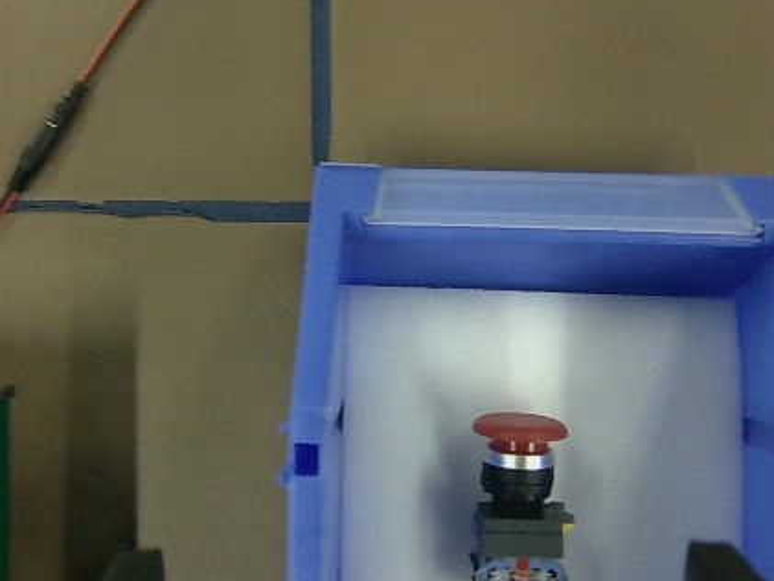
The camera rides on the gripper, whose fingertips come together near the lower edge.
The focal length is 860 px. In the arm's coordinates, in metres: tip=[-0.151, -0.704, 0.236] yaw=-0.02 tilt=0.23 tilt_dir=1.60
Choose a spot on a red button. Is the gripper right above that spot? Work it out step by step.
Red button: at (513, 432)
Where the gripper would land: (393, 447)
Error right in the picture ≈ 0.048 m
Error up in the picture ≈ 0.008 m
Picture right, in the arm's axes = (cos(yaw), sin(yaw)) = (cos(-0.02), sin(-0.02)) = (1.000, -0.020)
Picture up, in the arm's axes = (-sin(yaw), cos(yaw)) = (0.020, 1.000)
Move = error right × picture right + error up × picture up = 0.048 × (1.000, -0.020) + 0.008 × (0.020, 1.000) = (0.048, 0.007) m
New position = tip + move = (-0.151, -0.704) + (0.048, 0.007) = (-0.103, -0.697) m
Length of the move = √(0.048² + 0.007²) = 0.049 m
Lined up (within 0.02 m)? 0.049 ≥ 0.02, so no
